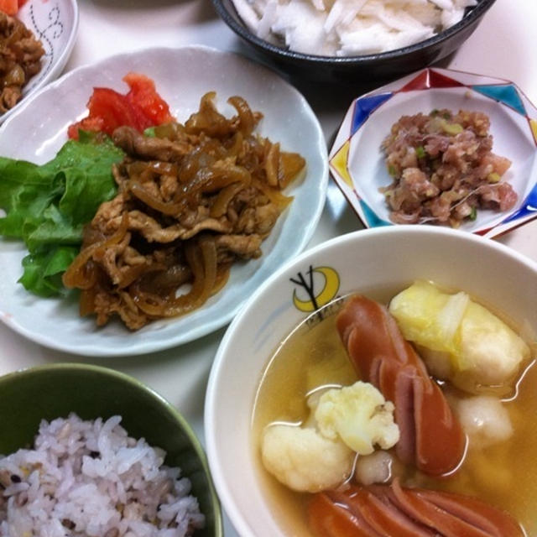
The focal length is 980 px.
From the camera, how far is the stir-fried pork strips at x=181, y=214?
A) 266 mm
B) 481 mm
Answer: B) 481 mm
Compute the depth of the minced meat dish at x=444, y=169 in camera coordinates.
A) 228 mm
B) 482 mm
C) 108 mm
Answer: B) 482 mm
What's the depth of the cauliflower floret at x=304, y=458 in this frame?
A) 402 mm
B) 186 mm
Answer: A) 402 mm
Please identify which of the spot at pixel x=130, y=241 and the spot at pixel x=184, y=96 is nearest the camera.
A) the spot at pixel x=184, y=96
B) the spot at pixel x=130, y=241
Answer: B) the spot at pixel x=130, y=241
